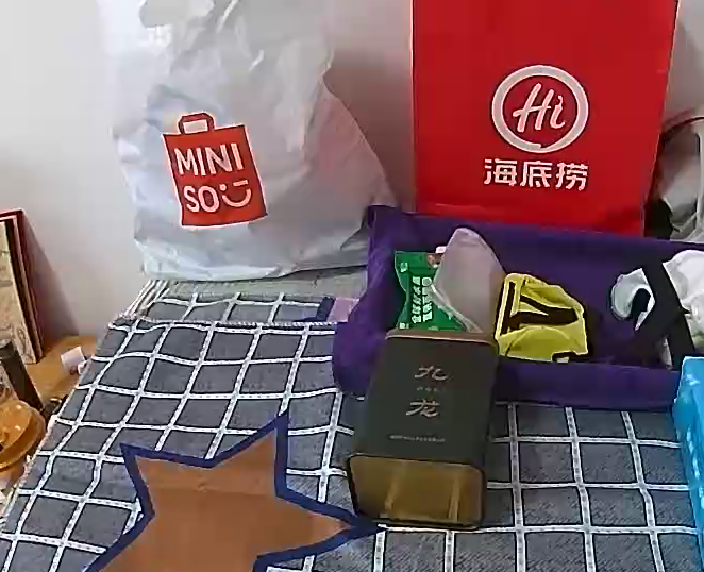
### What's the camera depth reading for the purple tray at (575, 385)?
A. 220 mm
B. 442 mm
B. 442 mm

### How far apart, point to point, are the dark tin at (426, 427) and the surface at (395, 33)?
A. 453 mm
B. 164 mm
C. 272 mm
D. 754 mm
A. 453 mm

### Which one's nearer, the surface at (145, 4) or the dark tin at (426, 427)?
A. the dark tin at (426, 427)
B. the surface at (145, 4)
A. the dark tin at (426, 427)

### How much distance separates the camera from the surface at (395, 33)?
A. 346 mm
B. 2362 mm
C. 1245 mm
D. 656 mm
D. 656 mm

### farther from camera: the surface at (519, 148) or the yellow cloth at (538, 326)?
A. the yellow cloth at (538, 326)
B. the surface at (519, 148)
B. the surface at (519, 148)

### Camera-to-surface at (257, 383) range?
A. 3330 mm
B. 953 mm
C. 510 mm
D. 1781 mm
C. 510 mm

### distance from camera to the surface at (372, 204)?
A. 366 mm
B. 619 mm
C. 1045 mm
B. 619 mm

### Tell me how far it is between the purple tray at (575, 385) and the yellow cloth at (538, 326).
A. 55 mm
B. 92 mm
A. 55 mm

